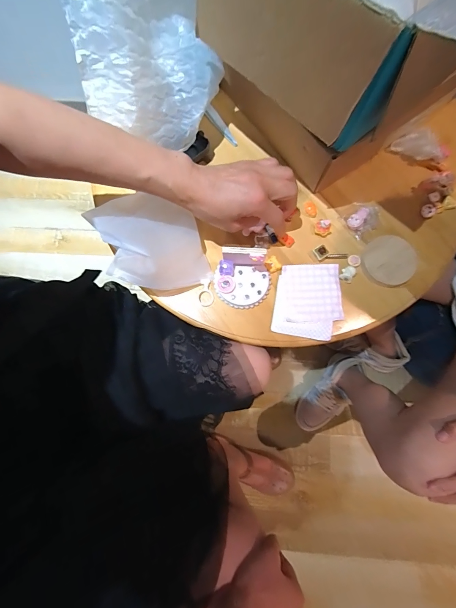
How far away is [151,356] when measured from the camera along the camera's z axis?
38.2 centimetres

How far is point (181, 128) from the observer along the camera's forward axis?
1.268ft

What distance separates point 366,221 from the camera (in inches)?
16.59

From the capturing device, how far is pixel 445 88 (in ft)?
1.308

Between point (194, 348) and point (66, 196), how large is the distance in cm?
89.0

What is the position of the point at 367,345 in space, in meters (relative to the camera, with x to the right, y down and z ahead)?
(0.362, 0.108, 0.789)

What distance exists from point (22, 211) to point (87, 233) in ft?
0.821

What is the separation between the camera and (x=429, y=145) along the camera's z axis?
1.349ft

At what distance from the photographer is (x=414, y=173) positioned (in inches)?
17.66

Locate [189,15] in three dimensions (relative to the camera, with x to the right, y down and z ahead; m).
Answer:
(-0.050, -0.366, 0.371)

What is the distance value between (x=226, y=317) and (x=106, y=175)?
22.4 cm

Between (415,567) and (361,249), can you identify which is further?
(415,567)

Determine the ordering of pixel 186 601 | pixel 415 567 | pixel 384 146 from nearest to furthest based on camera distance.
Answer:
pixel 186 601
pixel 384 146
pixel 415 567

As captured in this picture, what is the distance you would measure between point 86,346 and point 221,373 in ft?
0.588

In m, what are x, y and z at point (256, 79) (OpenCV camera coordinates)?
(0.030, -0.244, 0.319)

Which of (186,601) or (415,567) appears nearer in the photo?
(186,601)

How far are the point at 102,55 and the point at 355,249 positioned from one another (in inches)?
15.20

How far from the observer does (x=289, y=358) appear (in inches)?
35.94

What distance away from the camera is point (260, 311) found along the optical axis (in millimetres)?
419

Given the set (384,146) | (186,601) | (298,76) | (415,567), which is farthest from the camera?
(415,567)

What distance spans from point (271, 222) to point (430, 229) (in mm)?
242

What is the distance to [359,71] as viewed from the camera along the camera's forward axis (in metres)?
0.249
